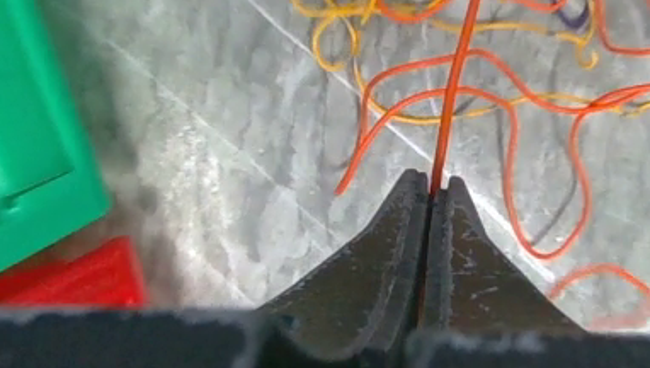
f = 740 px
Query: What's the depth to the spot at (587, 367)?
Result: 3.2 cm
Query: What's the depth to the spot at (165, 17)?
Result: 24.0 cm
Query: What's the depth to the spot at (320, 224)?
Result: 26.0 cm
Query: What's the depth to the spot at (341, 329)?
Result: 7.7 cm
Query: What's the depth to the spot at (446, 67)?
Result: 25.0 cm
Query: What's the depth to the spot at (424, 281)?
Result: 9.3 cm
